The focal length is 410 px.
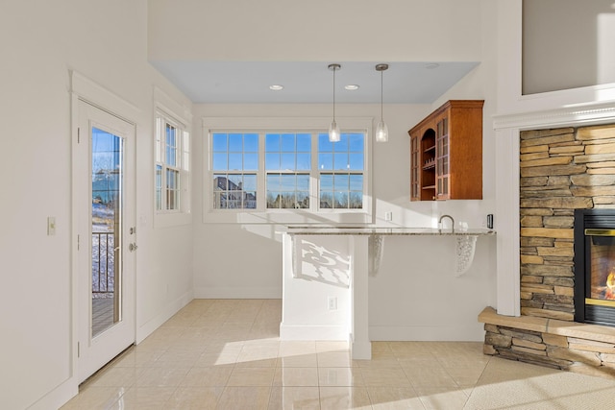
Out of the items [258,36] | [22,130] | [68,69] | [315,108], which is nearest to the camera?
[22,130]

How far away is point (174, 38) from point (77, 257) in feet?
7.54

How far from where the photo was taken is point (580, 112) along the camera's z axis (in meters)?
3.23

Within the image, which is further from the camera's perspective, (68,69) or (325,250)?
(325,250)

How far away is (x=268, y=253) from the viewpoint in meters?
5.73

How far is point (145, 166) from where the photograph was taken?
407 cm

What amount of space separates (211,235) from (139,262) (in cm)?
184

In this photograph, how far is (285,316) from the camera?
155 inches

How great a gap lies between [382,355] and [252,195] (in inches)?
122

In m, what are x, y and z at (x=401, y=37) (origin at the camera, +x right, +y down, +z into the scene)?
(0.90, -1.61, 3.99)

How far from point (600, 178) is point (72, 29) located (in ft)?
13.2

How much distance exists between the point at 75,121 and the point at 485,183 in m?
3.47

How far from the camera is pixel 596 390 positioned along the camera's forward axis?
2873mm

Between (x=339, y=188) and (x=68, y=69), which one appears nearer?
(x=68, y=69)

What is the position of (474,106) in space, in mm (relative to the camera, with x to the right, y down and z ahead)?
(1594, -947, 3951)

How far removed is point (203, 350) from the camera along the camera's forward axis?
3660 mm

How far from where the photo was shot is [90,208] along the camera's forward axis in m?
3.06

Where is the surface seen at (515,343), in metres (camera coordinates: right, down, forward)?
(1.73, 1.15, 3.44)

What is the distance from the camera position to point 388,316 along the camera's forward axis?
390 cm

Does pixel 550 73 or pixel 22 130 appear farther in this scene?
pixel 550 73

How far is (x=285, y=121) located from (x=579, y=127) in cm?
349

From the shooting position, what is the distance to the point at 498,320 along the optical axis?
3.49 meters

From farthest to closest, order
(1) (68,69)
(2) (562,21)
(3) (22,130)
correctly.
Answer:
1. (2) (562,21)
2. (1) (68,69)
3. (3) (22,130)
